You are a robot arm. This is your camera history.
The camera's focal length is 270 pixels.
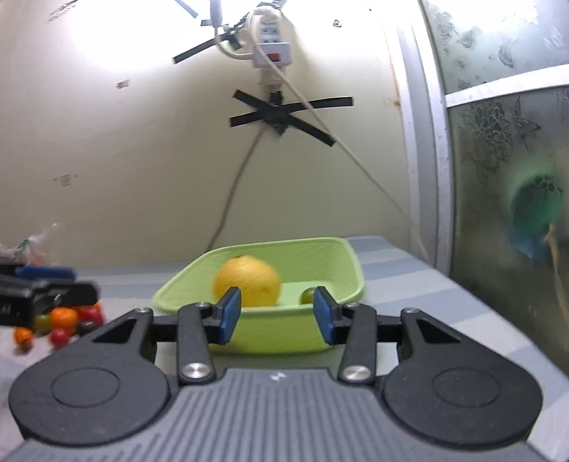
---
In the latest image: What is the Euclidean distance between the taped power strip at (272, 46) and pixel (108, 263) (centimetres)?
Roughly 56.4 centimeters in a straight line.

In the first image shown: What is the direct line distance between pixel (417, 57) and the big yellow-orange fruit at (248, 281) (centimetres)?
My estimate is 50.9 centimeters.

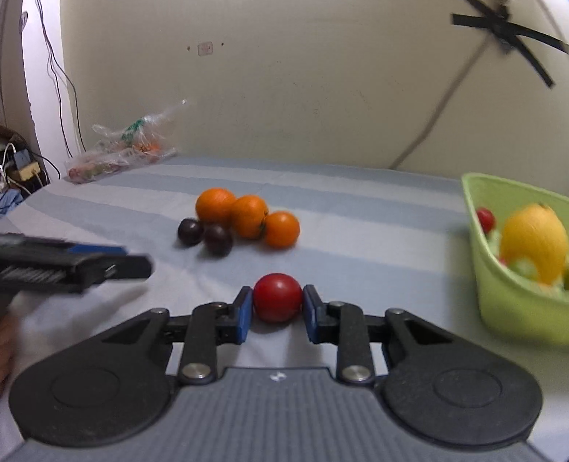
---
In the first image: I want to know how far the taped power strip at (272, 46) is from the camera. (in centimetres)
The taped power strip at (272, 46) sits about 37.9 centimeters away.

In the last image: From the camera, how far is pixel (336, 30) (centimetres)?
Roughly 31.9 centimeters.

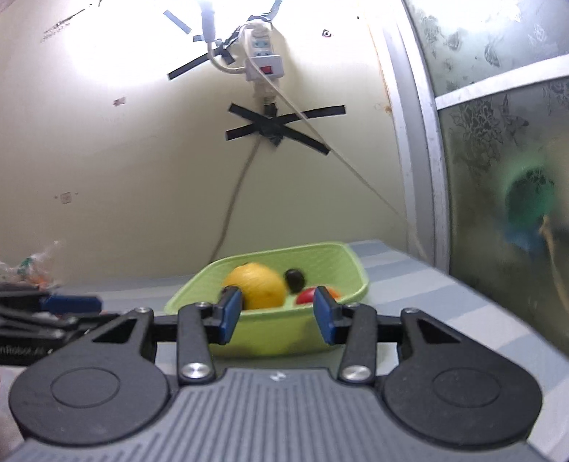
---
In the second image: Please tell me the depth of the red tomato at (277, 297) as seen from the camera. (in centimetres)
The red tomato at (277, 297) sits about 12.8 centimeters away.

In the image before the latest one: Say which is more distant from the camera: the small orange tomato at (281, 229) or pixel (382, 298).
That's the small orange tomato at (281, 229).

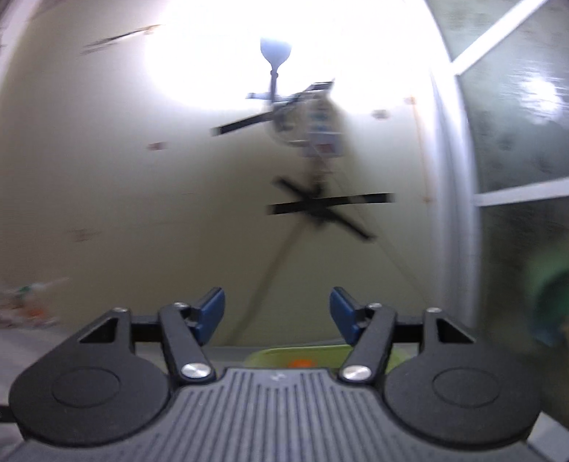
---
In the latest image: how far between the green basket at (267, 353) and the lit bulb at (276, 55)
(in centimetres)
It comes to 43.3 centimeters.

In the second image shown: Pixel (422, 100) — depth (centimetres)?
That's 33.1 centimeters.

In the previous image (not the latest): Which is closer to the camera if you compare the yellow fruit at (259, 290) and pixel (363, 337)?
Pixel (363, 337) sits closer.

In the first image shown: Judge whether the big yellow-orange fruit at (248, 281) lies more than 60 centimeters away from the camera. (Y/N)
N.

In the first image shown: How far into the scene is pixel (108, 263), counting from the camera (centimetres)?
About 52.4 centimeters from the camera.

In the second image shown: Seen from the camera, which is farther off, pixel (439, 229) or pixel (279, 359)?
Probably pixel (439, 229).

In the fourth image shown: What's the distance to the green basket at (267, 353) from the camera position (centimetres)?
Approximately 31.3 centimeters.

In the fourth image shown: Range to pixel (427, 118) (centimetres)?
Its depth is about 49.1 centimeters.

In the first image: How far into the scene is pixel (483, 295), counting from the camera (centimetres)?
Pixel (483, 295) sits about 37.3 centimeters away.

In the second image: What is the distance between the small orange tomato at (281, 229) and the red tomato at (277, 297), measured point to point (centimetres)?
Straight line: 8.9 centimeters.

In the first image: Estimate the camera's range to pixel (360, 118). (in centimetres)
Depth: 47.8 centimeters.

